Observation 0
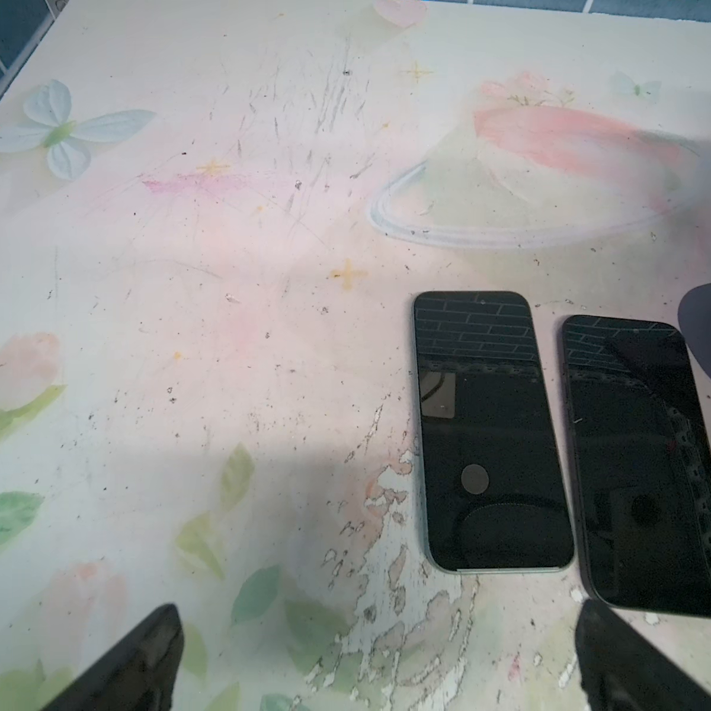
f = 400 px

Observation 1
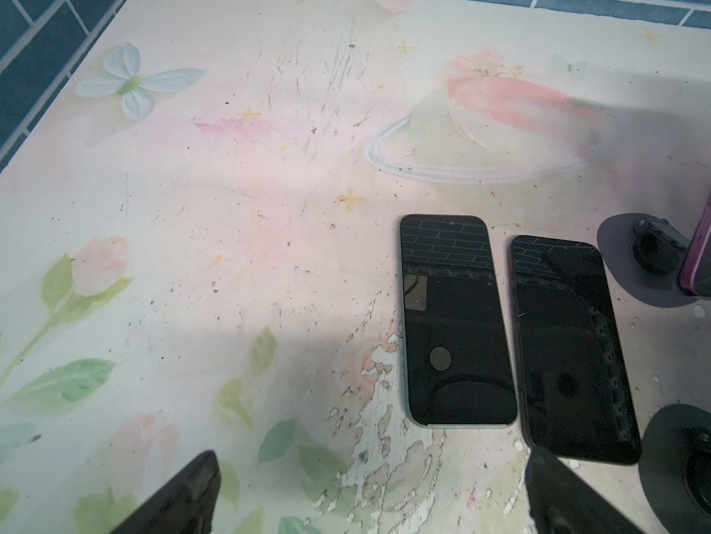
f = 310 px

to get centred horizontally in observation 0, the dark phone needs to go left.
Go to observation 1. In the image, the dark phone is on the right.
